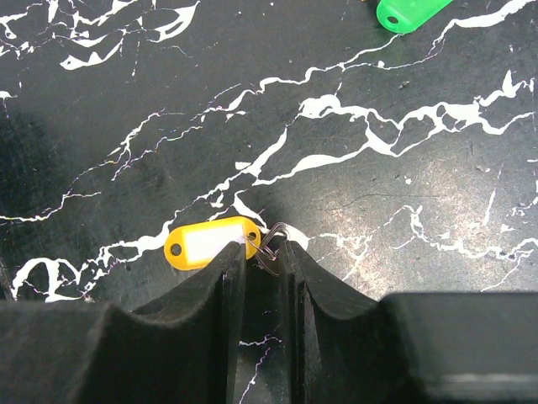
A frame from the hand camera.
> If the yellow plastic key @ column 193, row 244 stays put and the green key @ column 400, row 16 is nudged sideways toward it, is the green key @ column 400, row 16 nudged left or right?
Left
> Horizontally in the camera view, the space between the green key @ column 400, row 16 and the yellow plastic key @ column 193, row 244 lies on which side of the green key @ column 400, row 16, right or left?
Left
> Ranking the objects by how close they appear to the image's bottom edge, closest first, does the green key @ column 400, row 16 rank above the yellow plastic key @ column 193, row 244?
No
